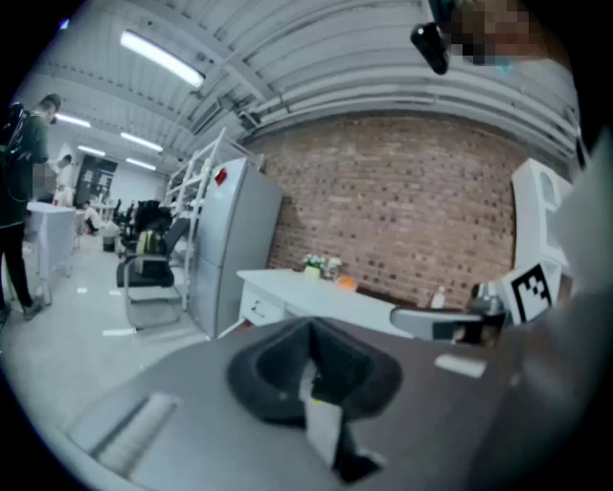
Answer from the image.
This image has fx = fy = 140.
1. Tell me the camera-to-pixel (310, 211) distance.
About 130.2 cm
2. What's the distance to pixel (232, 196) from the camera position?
About 93.5 cm
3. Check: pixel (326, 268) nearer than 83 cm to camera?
No
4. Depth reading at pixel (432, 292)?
About 79.1 cm
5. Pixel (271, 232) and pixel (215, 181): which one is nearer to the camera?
Pixel (215, 181)
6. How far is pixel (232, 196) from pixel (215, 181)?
About 30.1 cm
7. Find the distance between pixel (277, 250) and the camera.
About 143.7 cm
